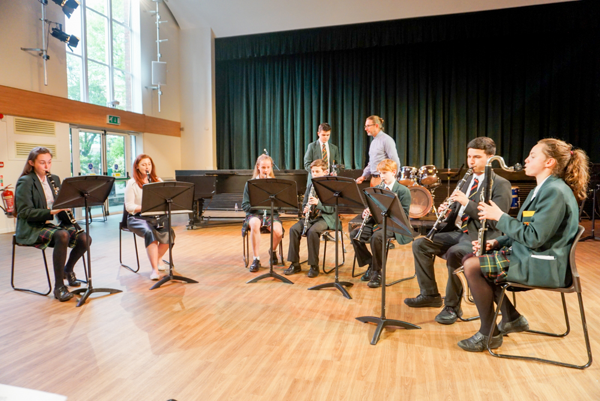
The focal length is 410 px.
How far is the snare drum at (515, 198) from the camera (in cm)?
639.8
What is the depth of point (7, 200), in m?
3.625
